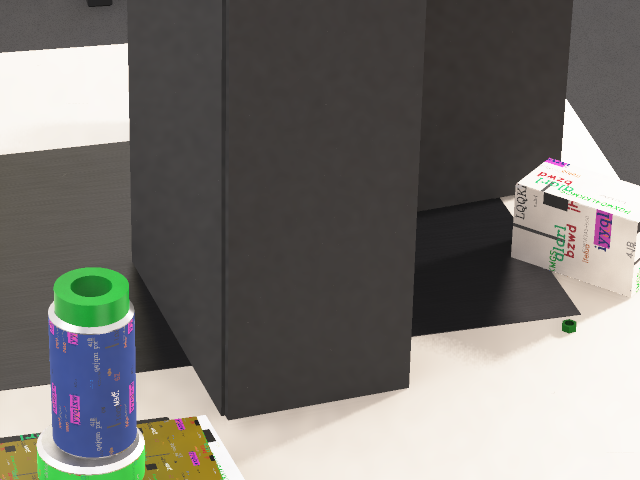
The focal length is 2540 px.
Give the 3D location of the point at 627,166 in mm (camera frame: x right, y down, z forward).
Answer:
(553, -132, 4560)

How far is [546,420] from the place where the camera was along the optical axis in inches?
86.76

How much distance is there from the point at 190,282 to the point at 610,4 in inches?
120.85

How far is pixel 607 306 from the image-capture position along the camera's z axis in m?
2.372

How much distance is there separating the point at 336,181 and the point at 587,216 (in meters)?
0.354

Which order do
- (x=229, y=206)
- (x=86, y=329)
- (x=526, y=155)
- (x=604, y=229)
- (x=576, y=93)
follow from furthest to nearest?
(x=576, y=93)
(x=526, y=155)
(x=604, y=229)
(x=229, y=206)
(x=86, y=329)

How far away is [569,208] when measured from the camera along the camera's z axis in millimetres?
2382

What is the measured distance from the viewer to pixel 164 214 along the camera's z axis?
227.9 cm

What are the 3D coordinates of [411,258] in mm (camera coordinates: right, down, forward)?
(78, 16, 2176)

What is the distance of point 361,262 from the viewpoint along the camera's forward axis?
2160 millimetres

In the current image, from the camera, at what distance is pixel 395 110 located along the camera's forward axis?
209.8 cm

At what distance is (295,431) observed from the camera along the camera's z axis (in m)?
2.181

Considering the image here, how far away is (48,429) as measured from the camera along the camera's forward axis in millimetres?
2012

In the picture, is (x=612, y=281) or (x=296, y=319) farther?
(x=612, y=281)

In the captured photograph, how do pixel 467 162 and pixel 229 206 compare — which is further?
pixel 467 162

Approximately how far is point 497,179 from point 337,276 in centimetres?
41.9

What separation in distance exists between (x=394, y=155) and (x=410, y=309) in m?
0.156

